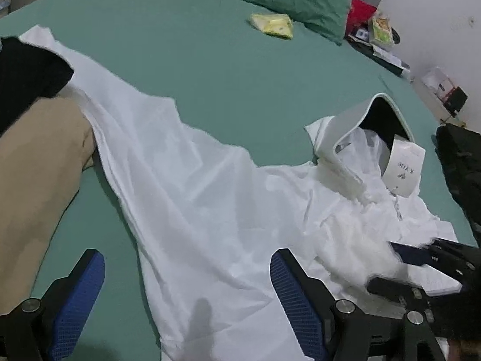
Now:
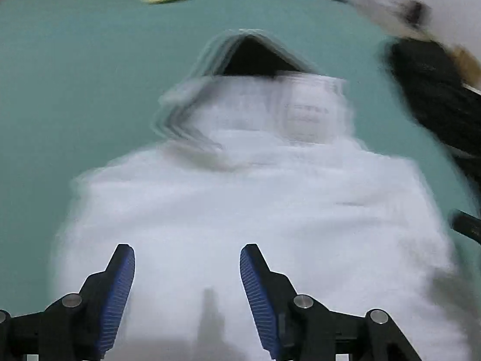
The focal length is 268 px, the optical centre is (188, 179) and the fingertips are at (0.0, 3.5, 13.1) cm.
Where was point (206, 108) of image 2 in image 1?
[349, 149]
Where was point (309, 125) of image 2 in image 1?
[399, 180]
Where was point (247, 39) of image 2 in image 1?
[381, 102]
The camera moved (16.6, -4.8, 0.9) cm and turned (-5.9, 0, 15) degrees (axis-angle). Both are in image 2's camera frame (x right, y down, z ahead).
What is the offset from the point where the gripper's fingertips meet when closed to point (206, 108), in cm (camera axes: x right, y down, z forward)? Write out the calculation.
Match in image 1: (349, 149)
Lens distortion: too large to triangulate
Depth by eye ≈ 28.8 cm
Right of the camera ≈ 2.0 cm
Down from the camera ≈ -7.8 cm
Offset = (right, down, depth) - fingertips = (2.0, -7.8, 28.8) - (0.0, 3.5, 13.1) = (2.0, -11.3, 15.7) cm
Would closing now pinch that exact spot? no
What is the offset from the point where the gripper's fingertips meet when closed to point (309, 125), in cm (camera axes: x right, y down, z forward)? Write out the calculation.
Match in image 1: (399, 180)
Lens distortion: too large to triangulate
Depth by eye ≈ 30.9 cm
Right of the camera ≈ 15.4 cm
Down from the camera ≈ -6.8 cm
Offset = (right, down, depth) - fingertips = (15.4, -6.8, 30.9) - (0.0, 3.5, 13.1) = (15.4, -10.3, 17.8) cm
Would closing now pinch that exact spot? no
